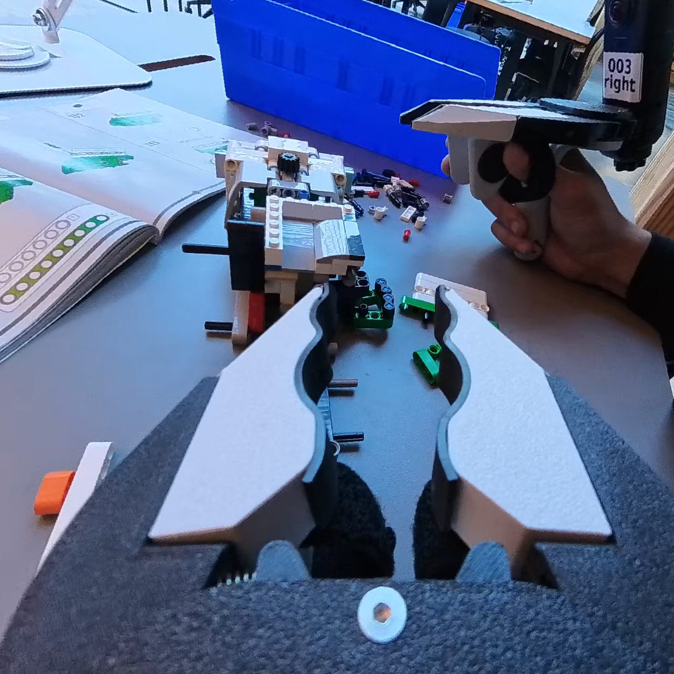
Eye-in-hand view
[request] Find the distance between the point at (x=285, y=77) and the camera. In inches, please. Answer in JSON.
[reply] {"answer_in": 16.8}
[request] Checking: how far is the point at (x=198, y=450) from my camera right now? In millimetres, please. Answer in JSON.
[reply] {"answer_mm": 81}
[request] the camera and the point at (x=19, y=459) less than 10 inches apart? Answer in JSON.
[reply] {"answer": true}
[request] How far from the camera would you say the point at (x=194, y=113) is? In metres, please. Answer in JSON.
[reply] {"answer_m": 0.428}
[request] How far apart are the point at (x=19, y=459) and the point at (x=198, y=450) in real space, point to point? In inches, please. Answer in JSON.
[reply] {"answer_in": 5.4}
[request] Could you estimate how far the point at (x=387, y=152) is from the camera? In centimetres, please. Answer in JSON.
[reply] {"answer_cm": 43.6}
